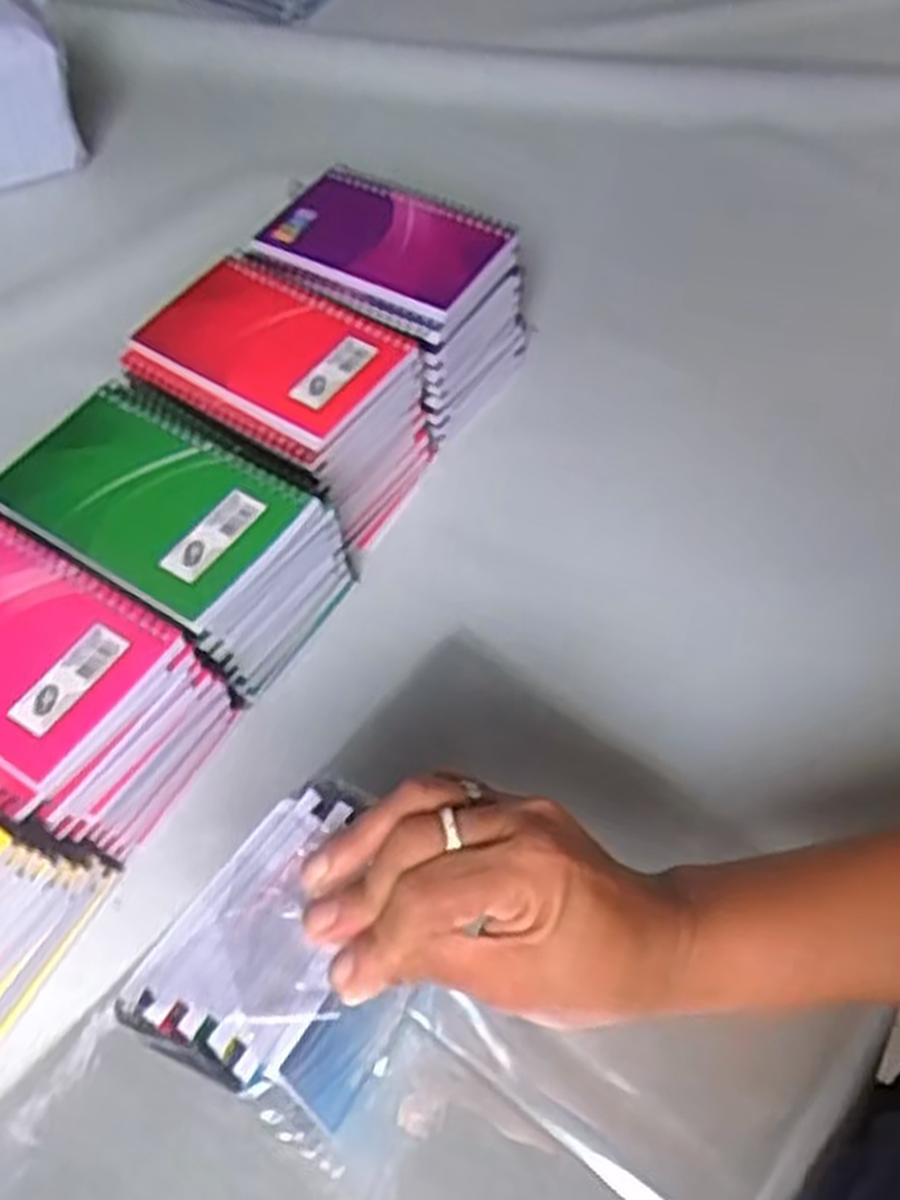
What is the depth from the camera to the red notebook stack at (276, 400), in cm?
57.9
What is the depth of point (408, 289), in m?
0.584
